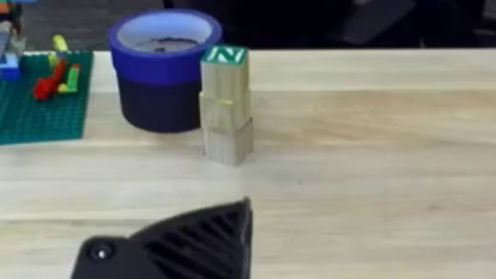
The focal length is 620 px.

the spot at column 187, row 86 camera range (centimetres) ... 51.4
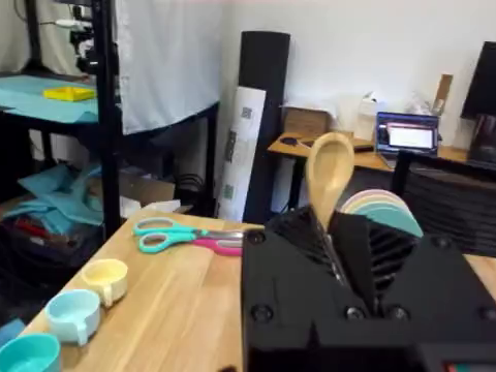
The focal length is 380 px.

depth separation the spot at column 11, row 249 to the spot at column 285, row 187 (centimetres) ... 67.6
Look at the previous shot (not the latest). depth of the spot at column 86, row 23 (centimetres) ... 295.5
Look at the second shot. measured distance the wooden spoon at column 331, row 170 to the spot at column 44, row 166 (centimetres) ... 275.1
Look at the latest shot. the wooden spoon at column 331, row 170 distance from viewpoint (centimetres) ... 19.5
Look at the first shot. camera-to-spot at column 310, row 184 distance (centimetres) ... 47.7
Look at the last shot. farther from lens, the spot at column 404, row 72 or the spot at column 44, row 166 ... spot at column 44, row 166
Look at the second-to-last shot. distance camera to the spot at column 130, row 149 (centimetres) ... 51.8
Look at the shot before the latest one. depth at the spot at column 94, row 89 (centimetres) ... 60.1
